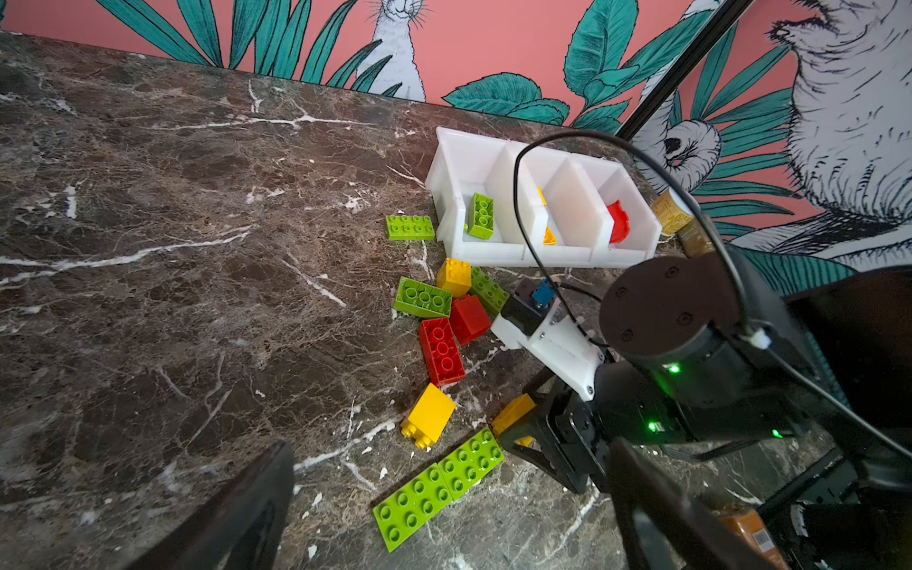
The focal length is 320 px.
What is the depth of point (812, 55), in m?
0.567
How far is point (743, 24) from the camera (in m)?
0.650
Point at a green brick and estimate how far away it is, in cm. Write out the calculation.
Position in the image: (425, 301)
Edges: (397, 293), (450, 308)
Size in pixels = sqrt((450 - 397)^2 + (308 - 293)^2) = 55 px
Physical size: about 6.4 cm
Depth = focal length * physical size / size in pixels = 320 * 6.4 / 55 = 37.2 cm
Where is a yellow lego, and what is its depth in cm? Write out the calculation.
Position in the image: (425, 422)
Edges: (413, 408), (443, 428)
Size in pixels = sqrt((443 - 413)^2 + (428 - 408)^2) = 36 px
Physical size: about 3.2 cm
Depth = focal length * physical size / size in pixels = 320 * 3.2 / 36 = 28.4 cm
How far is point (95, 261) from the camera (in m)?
0.290
